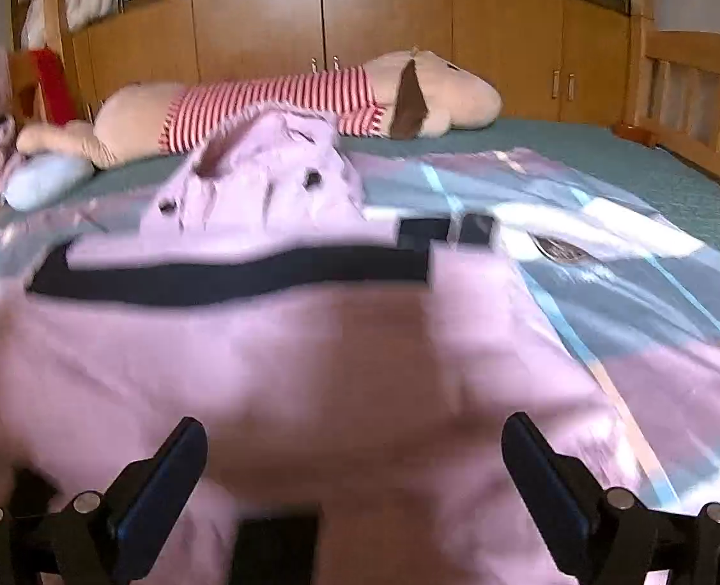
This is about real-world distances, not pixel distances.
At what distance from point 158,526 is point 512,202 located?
0.531m

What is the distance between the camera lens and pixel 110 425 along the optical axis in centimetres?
16.4

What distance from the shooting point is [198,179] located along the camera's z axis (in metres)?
0.407

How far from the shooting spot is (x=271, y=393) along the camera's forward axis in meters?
0.185

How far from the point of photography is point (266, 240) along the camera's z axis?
267 millimetres

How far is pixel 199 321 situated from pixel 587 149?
1.019m

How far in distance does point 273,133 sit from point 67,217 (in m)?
0.440

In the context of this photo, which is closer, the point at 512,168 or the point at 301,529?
the point at 301,529

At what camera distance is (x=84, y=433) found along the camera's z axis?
0.523 feet

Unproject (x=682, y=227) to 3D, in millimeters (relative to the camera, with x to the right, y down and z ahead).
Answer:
(549, -119, 495)

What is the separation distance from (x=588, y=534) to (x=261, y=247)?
243 millimetres

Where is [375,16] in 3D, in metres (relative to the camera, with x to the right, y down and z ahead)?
(0.046, -0.820, 0.953)

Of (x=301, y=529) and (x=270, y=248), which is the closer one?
(x=301, y=529)

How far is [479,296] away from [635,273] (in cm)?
29.0

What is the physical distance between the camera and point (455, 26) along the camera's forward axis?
0.974 metres

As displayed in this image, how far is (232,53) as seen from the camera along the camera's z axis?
980 millimetres

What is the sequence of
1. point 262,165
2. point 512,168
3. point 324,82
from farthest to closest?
point 324,82 > point 512,168 > point 262,165

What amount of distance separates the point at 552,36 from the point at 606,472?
4.412 feet

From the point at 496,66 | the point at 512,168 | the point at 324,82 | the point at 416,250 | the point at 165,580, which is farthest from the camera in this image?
the point at 496,66

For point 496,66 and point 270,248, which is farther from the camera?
point 496,66

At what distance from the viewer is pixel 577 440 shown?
17.6cm

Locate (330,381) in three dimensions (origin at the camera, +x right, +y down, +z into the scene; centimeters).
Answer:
(-1.5, 4.4, 19.1)

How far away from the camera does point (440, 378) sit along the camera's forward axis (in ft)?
0.648
